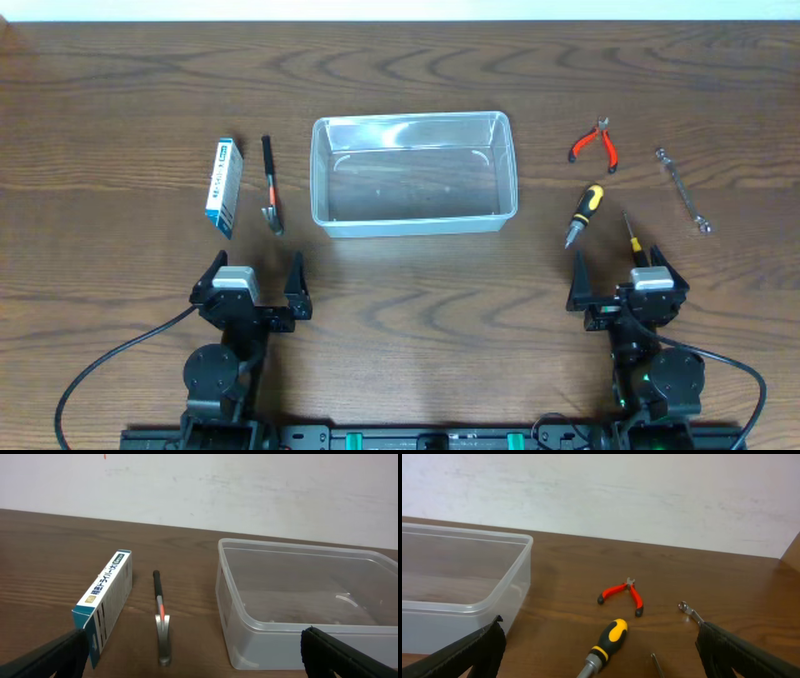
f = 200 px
- Which would be closer to the fingertips, the silver wrench near [691, 612] or the yellow-and-black screwdriver near [602, 650]?
- The yellow-and-black screwdriver.
